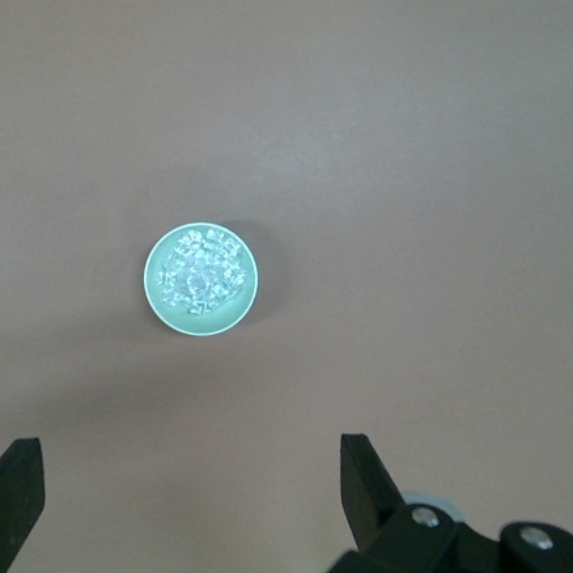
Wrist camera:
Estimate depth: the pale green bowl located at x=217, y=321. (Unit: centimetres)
62.1 cm.

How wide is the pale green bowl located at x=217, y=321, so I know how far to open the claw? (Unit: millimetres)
135 mm.

